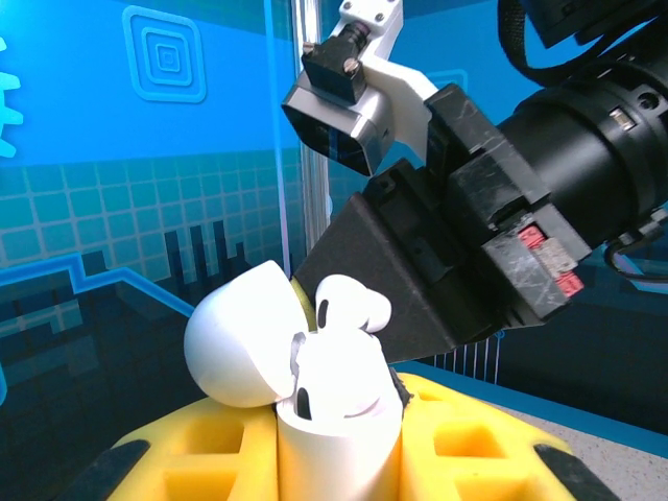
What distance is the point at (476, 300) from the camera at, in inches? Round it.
Somewhere near 5 inches.
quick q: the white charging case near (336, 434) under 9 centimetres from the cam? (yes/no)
Yes.
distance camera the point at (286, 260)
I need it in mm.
The depth is 797 millimetres.
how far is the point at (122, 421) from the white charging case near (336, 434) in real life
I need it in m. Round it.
~0.62 metres
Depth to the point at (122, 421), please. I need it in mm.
Depth: 560 millimetres.
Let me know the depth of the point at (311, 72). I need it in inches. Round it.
I'd estimate 6 inches.
